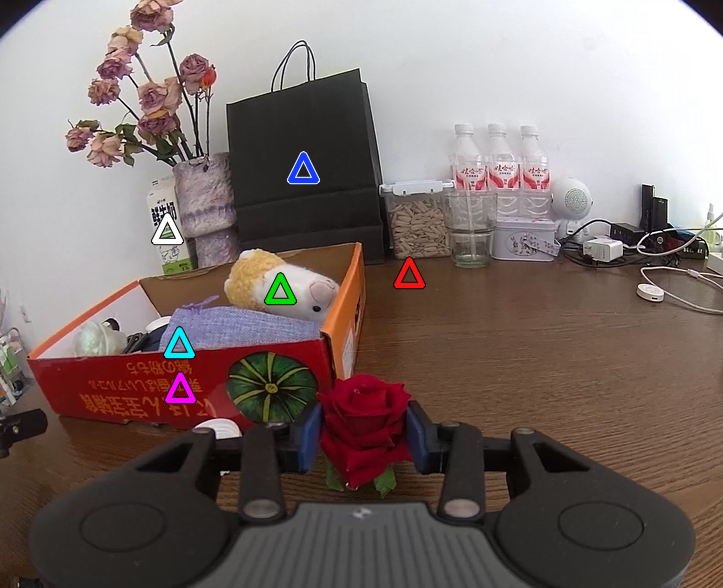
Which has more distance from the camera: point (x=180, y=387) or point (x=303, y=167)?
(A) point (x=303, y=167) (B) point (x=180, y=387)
A
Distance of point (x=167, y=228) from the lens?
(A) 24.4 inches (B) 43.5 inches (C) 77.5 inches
A
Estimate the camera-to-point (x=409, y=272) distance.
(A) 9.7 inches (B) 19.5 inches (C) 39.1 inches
B
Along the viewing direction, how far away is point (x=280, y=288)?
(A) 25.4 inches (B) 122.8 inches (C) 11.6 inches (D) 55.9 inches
C
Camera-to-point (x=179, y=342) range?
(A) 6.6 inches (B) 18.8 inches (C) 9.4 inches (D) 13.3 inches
C
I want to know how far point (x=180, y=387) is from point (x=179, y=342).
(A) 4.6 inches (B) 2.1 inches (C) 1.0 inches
B
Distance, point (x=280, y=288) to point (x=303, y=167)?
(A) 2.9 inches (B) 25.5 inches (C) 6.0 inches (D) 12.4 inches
D
